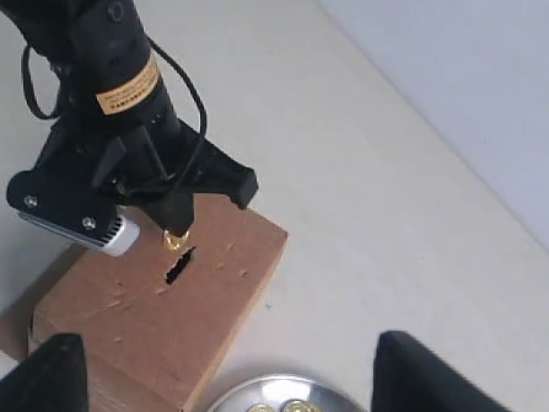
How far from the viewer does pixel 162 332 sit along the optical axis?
462mm

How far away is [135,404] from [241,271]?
0.448 feet

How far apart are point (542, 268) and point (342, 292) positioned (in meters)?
0.28

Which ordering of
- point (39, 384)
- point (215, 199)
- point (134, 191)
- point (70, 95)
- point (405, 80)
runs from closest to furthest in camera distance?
point (39, 384), point (70, 95), point (134, 191), point (215, 199), point (405, 80)

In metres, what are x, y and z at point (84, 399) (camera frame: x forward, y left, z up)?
(0.109, 0.035, -0.035)

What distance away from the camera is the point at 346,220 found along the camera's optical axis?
73.4cm

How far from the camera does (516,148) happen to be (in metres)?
0.77

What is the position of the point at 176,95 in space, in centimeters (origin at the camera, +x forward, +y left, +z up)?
(78.0, 12.8, 14.4)

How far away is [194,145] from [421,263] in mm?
410

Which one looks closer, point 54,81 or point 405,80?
point 54,81

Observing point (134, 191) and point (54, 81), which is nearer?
point (134, 191)

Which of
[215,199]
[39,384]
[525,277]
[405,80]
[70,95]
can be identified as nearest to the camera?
[39,384]

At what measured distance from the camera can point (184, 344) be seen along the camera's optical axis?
0.46 metres

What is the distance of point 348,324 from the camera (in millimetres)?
645

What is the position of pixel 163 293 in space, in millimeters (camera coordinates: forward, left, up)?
(482, 89, -70)

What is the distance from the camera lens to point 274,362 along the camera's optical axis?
1.947 feet

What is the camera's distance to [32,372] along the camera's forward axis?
9.2 cm

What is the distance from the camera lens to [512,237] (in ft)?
2.61

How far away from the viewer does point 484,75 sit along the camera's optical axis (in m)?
0.77

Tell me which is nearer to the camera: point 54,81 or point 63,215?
point 63,215

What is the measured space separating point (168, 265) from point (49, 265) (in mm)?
157

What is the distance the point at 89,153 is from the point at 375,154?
52.1cm

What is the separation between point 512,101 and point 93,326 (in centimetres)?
55.4
